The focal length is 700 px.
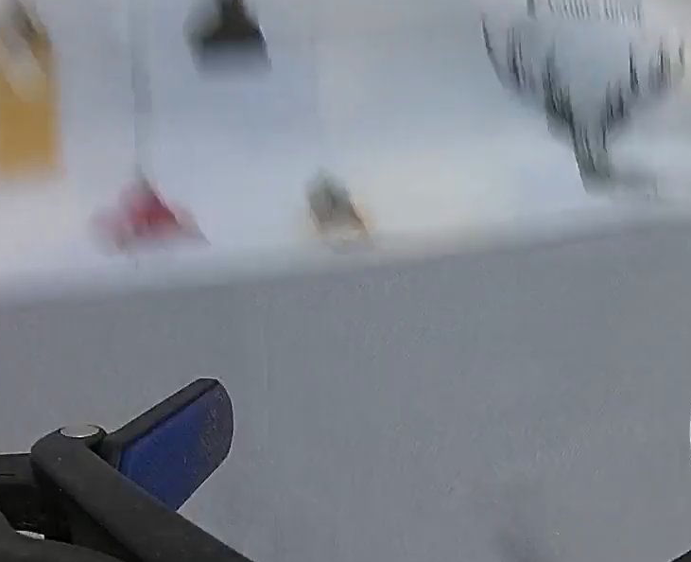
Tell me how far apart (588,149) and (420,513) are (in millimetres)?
417

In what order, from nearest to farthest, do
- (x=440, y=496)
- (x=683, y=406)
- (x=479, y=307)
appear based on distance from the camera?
(x=440, y=496) → (x=683, y=406) → (x=479, y=307)

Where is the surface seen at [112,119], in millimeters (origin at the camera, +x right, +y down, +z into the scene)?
(-194, -126, 545)

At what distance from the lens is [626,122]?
0.587 m

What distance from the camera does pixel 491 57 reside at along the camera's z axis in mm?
564

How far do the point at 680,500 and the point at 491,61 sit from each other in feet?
1.341

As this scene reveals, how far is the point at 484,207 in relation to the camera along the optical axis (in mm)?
532

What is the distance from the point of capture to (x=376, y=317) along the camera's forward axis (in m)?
0.416

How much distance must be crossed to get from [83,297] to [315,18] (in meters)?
0.283

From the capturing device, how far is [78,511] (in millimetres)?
79

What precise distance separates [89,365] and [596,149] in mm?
455

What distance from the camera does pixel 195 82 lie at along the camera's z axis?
1.792 feet

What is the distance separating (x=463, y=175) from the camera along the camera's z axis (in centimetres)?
56.6

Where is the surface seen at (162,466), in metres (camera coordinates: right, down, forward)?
(-0.030, 0.030, 0.109)

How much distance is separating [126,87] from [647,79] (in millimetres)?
455

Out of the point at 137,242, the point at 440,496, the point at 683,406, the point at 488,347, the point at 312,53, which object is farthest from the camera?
the point at 312,53

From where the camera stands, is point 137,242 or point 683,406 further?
point 137,242

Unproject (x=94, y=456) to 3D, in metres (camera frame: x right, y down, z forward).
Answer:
(-0.035, 0.024, 0.090)

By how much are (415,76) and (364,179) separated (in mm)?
96

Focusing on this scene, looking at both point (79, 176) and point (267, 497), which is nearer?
point (267, 497)

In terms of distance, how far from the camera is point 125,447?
0.100m

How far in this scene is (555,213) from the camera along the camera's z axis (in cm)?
52.5

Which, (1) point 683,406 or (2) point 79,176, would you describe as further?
(2) point 79,176
